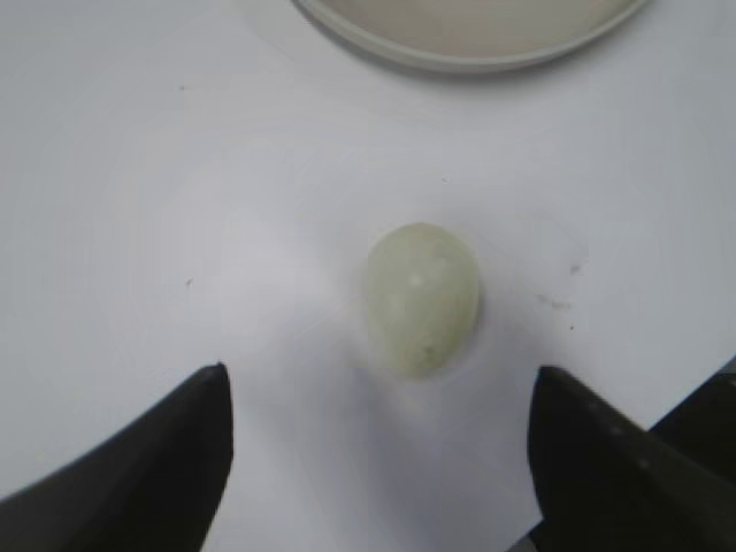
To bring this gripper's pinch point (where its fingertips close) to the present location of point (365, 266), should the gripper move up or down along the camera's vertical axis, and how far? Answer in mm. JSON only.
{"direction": "up", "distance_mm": 32}

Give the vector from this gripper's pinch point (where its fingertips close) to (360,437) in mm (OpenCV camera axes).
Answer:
(-6, 36, 104)

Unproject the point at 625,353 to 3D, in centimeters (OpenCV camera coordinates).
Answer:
(10.7, 4.0, 23.8)

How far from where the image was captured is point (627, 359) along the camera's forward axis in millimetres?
238

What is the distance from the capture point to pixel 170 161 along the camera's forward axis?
0.233 m

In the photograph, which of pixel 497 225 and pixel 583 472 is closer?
pixel 583 472

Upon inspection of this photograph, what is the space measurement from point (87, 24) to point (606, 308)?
24.7 cm

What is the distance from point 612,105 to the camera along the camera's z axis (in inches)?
9.81

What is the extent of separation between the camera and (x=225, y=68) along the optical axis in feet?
0.788

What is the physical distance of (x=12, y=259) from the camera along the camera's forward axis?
0.223m

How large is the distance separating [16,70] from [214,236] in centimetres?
10.6

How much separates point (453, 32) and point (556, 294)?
120mm

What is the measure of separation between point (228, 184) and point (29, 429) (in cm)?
12.0

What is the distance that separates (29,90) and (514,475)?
0.251 metres

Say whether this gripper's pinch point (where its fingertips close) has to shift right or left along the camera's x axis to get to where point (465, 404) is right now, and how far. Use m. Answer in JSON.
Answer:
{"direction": "right", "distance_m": 0.037}

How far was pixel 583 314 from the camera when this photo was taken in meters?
0.238

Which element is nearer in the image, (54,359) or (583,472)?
(583,472)

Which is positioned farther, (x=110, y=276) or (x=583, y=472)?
(x=110, y=276)

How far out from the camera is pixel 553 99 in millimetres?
248

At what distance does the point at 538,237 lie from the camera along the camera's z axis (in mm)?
241

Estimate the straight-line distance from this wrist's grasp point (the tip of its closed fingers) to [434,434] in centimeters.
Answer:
11.5

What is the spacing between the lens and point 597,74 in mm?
250

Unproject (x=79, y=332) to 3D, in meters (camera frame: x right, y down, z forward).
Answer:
(-0.112, 0.029, 0.222)

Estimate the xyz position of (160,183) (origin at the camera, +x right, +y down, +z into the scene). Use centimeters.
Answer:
(-8.5, -3.0, 23.2)

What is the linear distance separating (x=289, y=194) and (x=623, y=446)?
174 millimetres
